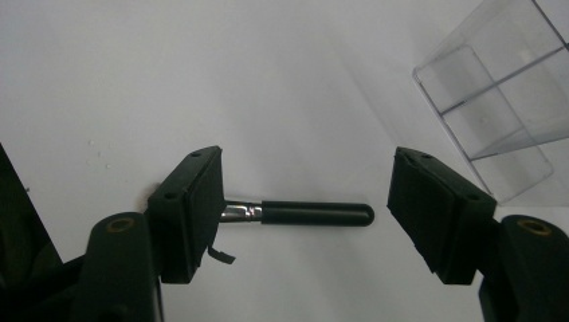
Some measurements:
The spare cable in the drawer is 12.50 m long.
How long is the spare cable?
12.50 m

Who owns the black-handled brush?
Can't tell from the photo.

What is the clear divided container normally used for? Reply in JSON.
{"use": "storing and sorting small items"}

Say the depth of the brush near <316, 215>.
Close to 20 centimetres.

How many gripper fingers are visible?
Two fingers

